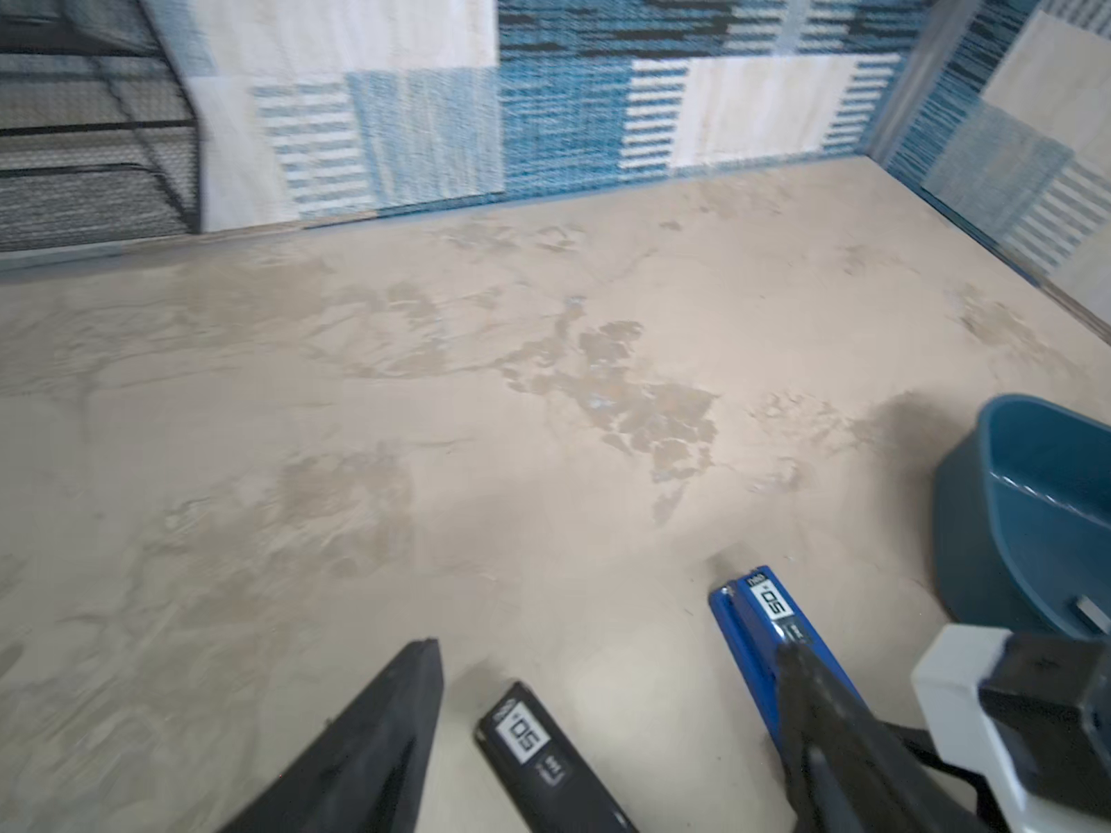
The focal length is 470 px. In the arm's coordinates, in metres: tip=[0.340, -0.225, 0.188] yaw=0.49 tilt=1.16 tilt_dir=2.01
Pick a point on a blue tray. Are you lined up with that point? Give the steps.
Blue tray: pixel (1069, 510)
Going straight down, the gripper lands at: (560, 748)
Gap right in the image ≈ 0.373 m
Gap up in the image ≈ 0.140 m
Image right, in the arm's axes = (cos(yaw), sin(yaw)) = (cos(0.49), sin(0.49)) = (0.882, 0.471)
Image up, in the arm's axes = (-sin(yaw), cos(yaw)) = (-0.471, 0.882)
Move = gap right * image right + gap up * image up = 0.373 * (0.882, 0.471) + 0.140 * (-0.471, 0.882) = (0.263, 0.299) m
New position = tip + move = (0.340, -0.225) + (0.263, 0.299) = (0.603, 0.074) m
Distance to move = sqrt(0.263^2 + 0.299^2) = 0.398 m
Lined up (within 0.02 m)? 0.398 >= 0.02, so no
